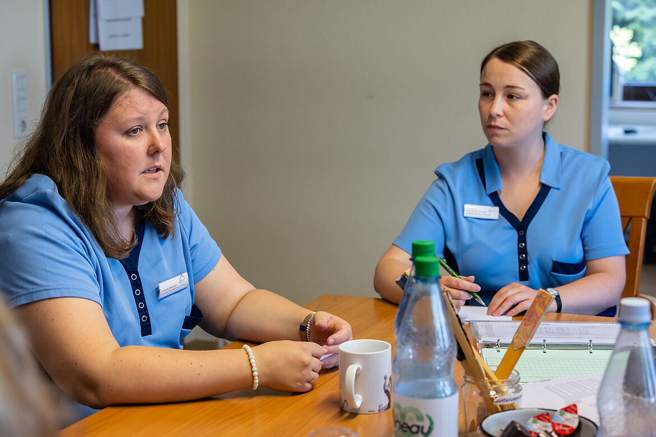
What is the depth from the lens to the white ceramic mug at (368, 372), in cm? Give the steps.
Opposite edges: (365, 339), (365, 414)
True size parallel to the image plane: about 11.8 cm
Apparent size = 414 - 339 = 75 px
Focal length: about 610 px
Distance = focal length * true size / apparent size = 610 * 11.8 / 75 = 96.0 cm
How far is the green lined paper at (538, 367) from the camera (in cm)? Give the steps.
Opposite edges: (482, 356), (610, 357)
True size parallel to the image plane: about 24.0 cm
Apparent size = sqrt((610 - 482)^2 + (357 - 356)^2) = 128 px
Distance = focal length * true size / apparent size = 610 * 24.0 / 128 = 114.4 cm
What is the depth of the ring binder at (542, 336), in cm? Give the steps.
Opposite edges: (473, 335), (617, 335)
True size parallel to the image plane: about 30.5 cm
Apparent size = 617 - 473 = 144 px
Distance = focal length * true size / apparent size = 610 * 30.5 / 144 = 129.2 cm
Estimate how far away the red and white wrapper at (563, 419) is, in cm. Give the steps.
Opposite edges: (568, 405), (568, 435)
True size parallel to the image plane: about 3.6 cm
Apparent size = 435 - 405 = 30 px
Distance = focal length * true size / apparent size = 610 * 3.6 / 30 = 73.2 cm
